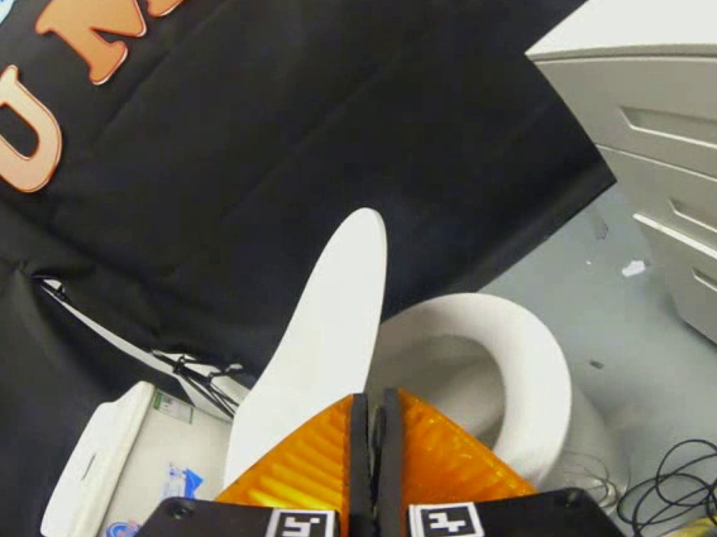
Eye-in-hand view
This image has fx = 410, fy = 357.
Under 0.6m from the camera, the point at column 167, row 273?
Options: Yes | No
No

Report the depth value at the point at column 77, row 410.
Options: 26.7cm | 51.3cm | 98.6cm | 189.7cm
98.6cm

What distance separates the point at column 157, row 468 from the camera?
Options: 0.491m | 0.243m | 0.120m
0.491m

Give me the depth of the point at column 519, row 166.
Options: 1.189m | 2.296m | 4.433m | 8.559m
1.189m

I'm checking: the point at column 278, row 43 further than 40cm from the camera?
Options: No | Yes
Yes

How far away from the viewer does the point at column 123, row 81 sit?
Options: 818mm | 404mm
818mm

